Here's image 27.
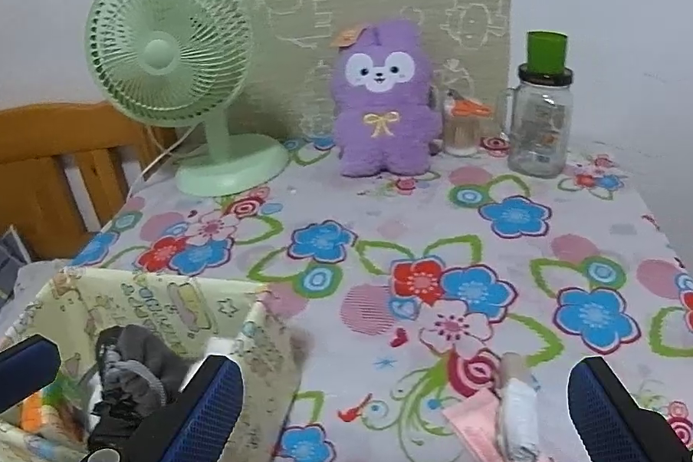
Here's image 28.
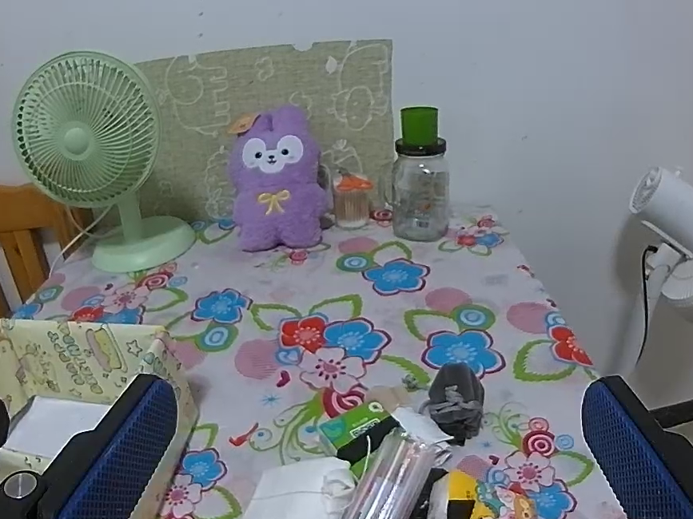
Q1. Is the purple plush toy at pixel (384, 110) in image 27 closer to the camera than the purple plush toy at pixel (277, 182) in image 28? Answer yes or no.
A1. yes

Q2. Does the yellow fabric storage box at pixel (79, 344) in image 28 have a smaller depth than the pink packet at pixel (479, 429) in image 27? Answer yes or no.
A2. no

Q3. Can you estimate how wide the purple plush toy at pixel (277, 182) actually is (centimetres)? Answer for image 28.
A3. around 13.1 centimetres

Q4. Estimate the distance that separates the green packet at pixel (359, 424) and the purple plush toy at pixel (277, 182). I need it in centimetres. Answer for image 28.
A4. around 43.0 centimetres

